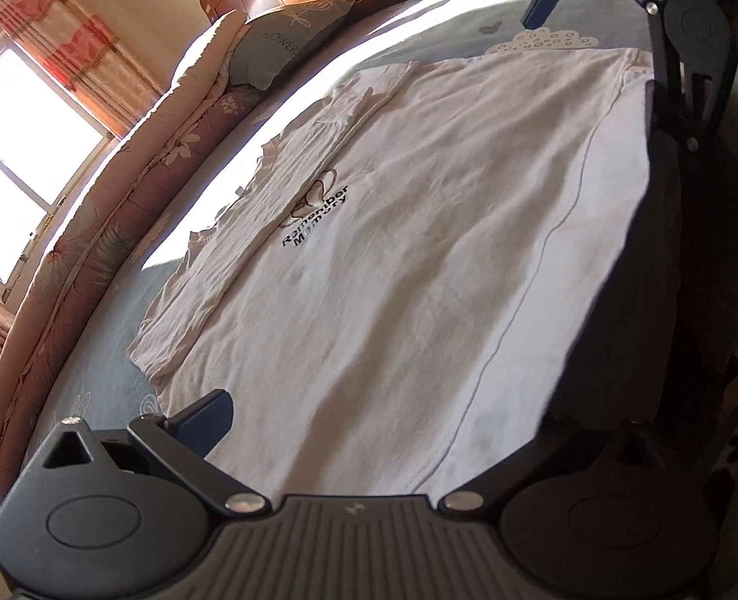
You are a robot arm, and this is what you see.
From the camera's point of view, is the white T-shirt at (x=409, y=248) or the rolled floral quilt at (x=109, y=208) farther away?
rolled floral quilt
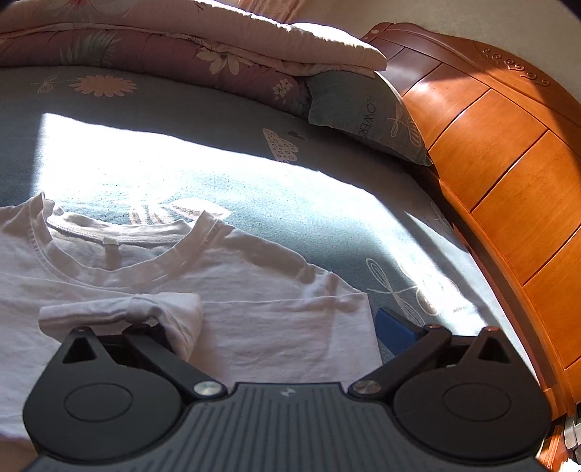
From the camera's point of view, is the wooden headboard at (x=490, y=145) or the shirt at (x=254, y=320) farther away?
wooden headboard
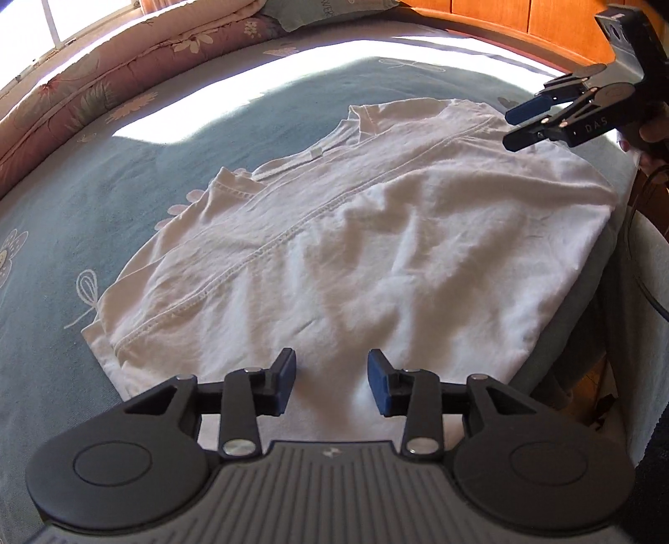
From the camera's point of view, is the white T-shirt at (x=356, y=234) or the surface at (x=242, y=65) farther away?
surface at (x=242, y=65)
